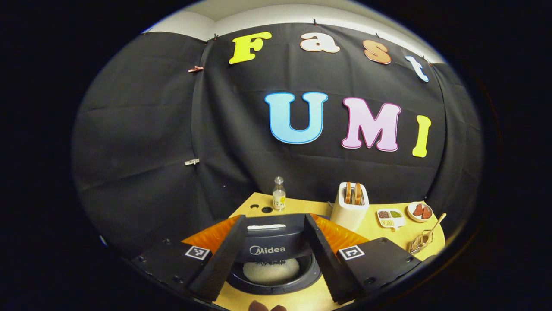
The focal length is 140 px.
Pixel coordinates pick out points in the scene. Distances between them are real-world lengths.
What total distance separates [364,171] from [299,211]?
44.8 centimetres

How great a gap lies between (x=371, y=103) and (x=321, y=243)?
79.1 centimetres

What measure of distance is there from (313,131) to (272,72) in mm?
467

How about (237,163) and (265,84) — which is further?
(237,163)

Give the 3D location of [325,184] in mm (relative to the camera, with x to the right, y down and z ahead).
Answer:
(271, 177, 781)

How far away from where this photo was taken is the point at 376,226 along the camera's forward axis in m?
0.461

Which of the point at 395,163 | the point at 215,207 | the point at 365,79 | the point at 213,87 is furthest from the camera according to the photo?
the point at 215,207

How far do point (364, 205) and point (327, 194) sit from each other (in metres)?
0.371

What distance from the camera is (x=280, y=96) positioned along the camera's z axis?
0.695 metres

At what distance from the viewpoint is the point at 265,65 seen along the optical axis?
66.2 cm

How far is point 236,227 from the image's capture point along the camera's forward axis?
0.113 m

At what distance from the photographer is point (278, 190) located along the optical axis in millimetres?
662

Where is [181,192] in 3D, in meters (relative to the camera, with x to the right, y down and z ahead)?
(-0.624, 0.247, 0.705)

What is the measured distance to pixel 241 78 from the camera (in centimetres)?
71.9

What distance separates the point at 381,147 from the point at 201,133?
1.127 metres

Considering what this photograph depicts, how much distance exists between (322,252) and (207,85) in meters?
1.113

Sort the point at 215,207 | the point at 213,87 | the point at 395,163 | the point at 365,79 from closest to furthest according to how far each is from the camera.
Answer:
the point at 365,79 < the point at 395,163 < the point at 213,87 < the point at 215,207

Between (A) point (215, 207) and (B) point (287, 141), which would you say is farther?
(A) point (215, 207)

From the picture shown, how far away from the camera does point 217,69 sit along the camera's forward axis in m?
0.730

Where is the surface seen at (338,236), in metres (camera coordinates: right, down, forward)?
(0.051, 0.076, 0.094)

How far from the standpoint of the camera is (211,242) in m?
0.083

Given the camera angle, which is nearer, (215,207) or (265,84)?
(265,84)

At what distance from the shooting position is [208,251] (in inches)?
2.57
